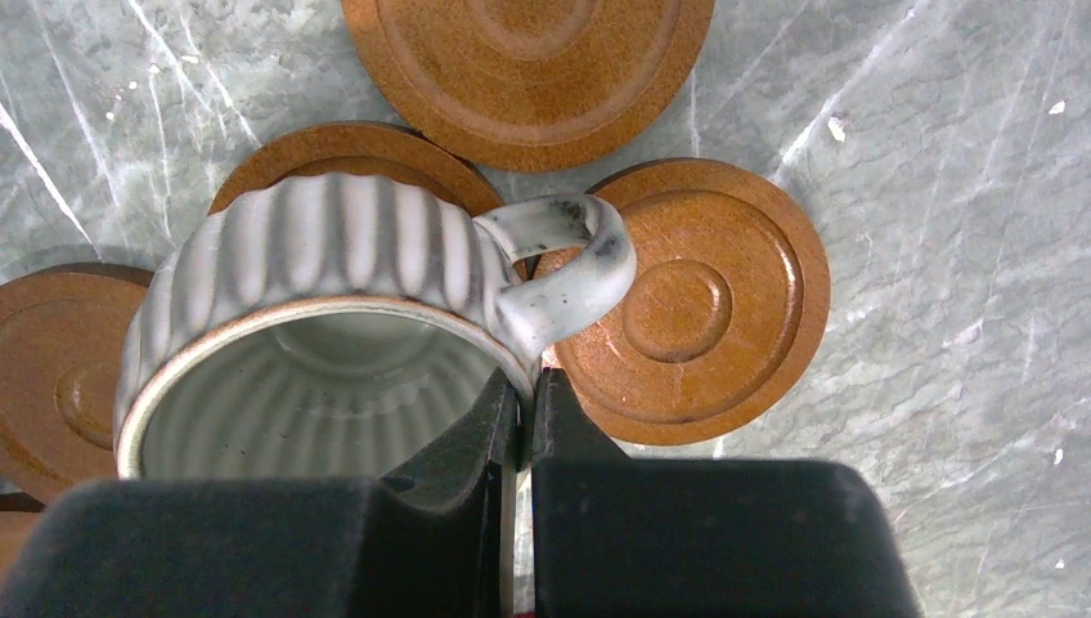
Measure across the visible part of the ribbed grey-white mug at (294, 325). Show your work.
Actual size ≈ 9.9 cm
Endpoints: (130, 328), (594, 321)
Size in the image = √((594 - 130)² + (328 - 321)²) = 464 px
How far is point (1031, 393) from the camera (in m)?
0.232
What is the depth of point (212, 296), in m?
0.107
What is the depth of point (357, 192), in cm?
11.8
